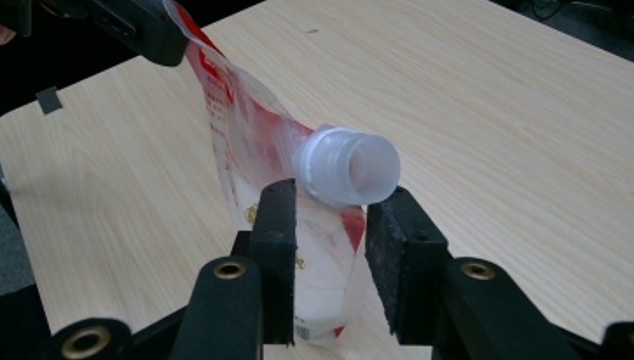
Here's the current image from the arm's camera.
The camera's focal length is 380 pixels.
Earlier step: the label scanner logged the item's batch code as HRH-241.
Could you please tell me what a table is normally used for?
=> Putting things on
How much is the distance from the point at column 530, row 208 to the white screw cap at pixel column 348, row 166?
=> 28.6 centimeters
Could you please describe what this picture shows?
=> A black gripper is positioned around a clear and red plastic pouch with a whitish spout, held above a light wood-grain table.
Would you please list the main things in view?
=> Black gripper jaws, plastic pouch with spout, table
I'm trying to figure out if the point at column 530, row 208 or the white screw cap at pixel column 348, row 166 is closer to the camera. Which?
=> the white screw cap at pixel column 348, row 166
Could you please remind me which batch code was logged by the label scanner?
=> HRH-241
